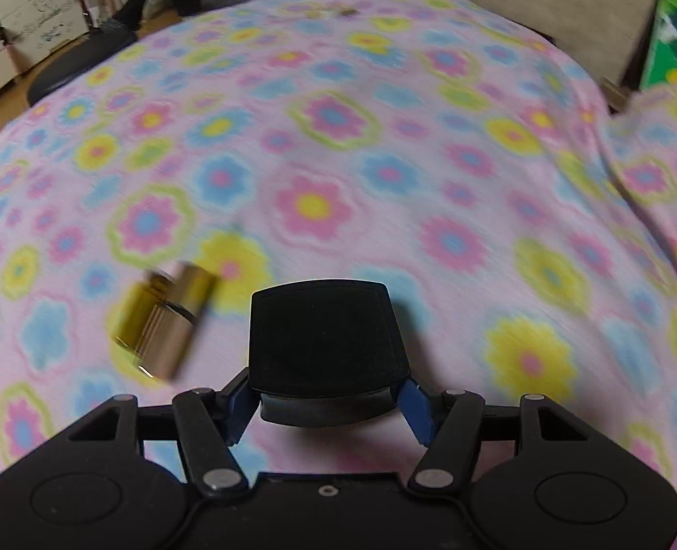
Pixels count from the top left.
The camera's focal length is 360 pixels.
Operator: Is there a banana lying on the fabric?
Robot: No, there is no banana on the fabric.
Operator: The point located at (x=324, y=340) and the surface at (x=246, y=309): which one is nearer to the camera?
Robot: the point located at (x=324, y=340)
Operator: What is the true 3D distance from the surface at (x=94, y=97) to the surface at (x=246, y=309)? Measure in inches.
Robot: ~17.3 inches
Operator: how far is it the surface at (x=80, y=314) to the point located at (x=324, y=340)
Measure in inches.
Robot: ~7.5 inches
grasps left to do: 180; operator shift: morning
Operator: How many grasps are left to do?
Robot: 180 grasps
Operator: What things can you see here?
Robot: Floral cloth, black squarish object, gold tube-like item, black gripper, dark seat
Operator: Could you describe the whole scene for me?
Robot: A black gripper is at the bottom of the view, with a black, roughly square object between its fingers. Below it is a pale pink cloth covered in colorful flowers, with a small gold, tube-like item lying to the left. Part of a room with a dark seat shows blurrily in the background.
